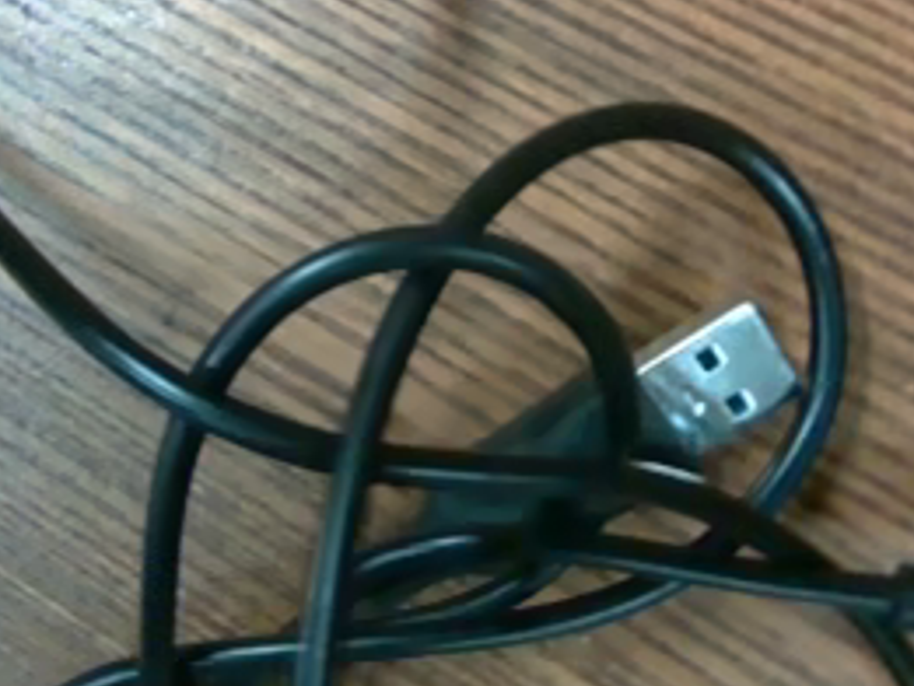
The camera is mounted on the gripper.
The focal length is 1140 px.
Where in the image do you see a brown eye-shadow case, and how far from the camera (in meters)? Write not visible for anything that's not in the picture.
not visible
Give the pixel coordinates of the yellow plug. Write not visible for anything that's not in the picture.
not visible
